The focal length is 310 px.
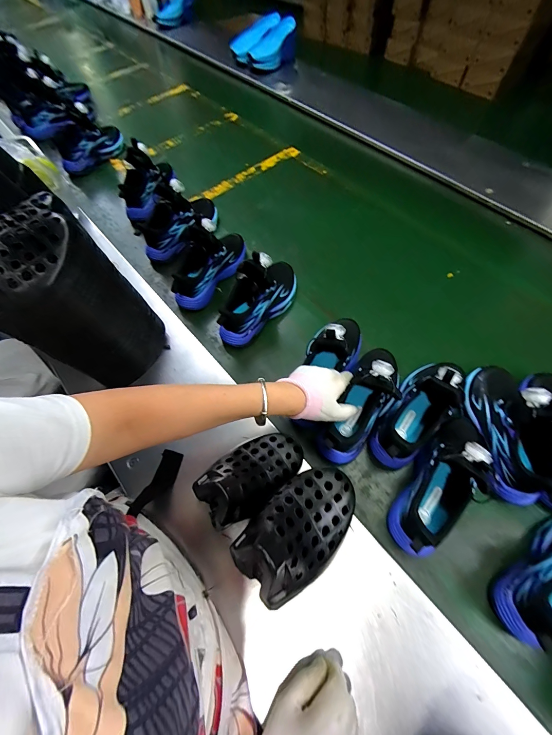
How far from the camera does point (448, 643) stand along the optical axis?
1.237 feet

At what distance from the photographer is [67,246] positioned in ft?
1.167

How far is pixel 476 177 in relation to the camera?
3.855 feet

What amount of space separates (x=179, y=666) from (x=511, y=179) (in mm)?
1535

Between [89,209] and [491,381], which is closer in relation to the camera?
[491,381]

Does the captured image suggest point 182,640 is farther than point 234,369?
No

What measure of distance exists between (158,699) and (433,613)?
1.171ft

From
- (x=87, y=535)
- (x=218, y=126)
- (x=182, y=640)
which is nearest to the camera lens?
(x=87, y=535)

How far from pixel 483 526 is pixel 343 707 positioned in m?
0.295

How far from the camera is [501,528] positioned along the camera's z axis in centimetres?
44.9

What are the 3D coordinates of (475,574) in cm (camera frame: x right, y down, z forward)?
(27.8, 28.9, 43.1)

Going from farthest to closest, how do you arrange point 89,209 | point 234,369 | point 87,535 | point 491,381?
point 89,209 > point 234,369 > point 491,381 > point 87,535

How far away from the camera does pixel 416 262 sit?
2.772 ft

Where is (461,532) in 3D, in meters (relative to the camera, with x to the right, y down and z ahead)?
(0.271, 0.242, 0.452)

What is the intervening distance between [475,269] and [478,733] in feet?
2.936

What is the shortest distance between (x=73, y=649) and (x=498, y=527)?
52.4 centimetres

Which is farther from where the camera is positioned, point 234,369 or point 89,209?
point 89,209

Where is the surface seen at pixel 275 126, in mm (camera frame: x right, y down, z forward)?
(-1, -880, 1126)

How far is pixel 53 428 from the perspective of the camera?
250 millimetres

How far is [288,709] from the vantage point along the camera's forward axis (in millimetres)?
329

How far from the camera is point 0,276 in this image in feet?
1.076

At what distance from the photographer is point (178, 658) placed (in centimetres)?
22.7

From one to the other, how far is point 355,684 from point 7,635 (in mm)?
400
